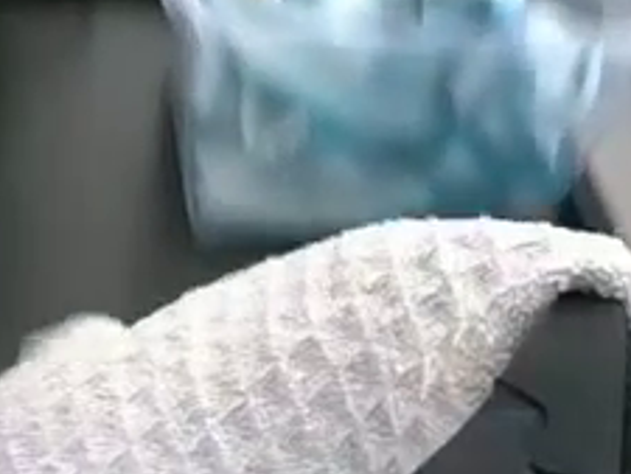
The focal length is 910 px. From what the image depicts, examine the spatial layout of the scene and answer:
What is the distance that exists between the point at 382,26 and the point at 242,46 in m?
0.057

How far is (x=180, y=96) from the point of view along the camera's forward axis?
50.4cm

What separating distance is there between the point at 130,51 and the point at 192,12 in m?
0.204

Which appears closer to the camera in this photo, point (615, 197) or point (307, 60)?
point (307, 60)

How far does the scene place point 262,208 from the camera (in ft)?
1.571

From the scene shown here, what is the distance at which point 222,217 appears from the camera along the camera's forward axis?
1.565ft

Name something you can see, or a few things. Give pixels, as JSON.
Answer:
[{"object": "towel", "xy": [270, 380]}]

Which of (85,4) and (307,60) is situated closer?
(307,60)

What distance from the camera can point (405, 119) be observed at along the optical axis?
17.55 inches

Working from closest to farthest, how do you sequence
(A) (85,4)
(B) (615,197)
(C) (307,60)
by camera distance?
(C) (307,60) < (A) (85,4) < (B) (615,197)

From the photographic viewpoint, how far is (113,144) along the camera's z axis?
51.0cm

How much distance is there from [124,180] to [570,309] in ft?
1.387

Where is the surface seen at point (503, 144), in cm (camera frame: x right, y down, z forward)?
(9.8, -4.8, 46.9)

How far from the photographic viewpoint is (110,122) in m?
0.520

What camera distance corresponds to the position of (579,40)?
1.314ft

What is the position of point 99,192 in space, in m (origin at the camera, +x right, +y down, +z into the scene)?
(-0.103, -0.024, 0.488)

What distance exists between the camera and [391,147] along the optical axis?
0.462m
